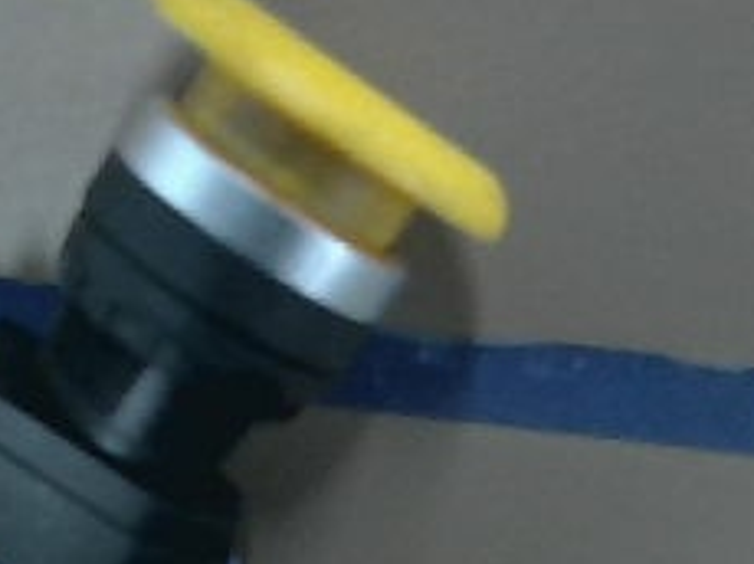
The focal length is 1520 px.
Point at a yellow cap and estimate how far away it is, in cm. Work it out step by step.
Pixel: (273, 103)
Edge pixels: (272, 187), (352, 75)
Size in the image = √((352 − 272)² + (187 − 75)²) = 138 px
Physical size ≈ 1.2 cm
Distance from the camera = focal length × physical size ÷ size in the image = 1520 × 1.2 ÷ 138 = 13.2 cm
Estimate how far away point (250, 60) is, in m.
0.126
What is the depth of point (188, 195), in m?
0.132
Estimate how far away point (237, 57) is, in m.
0.126
